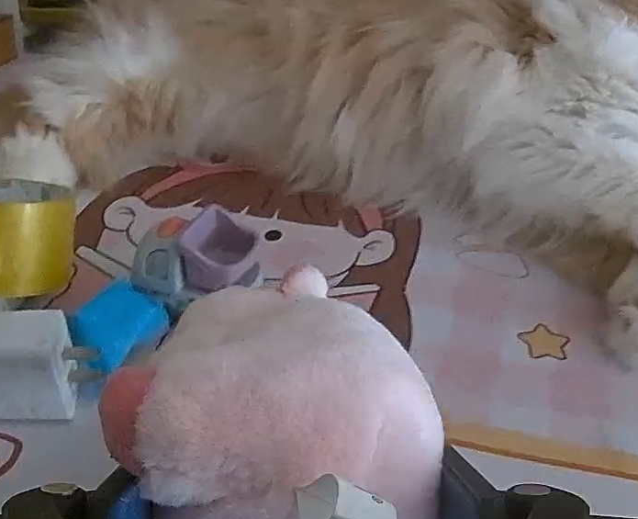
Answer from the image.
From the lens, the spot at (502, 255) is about 363 millimeters away.
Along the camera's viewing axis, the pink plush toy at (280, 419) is 106 millimeters out.
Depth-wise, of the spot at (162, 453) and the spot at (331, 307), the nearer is the spot at (162, 453).
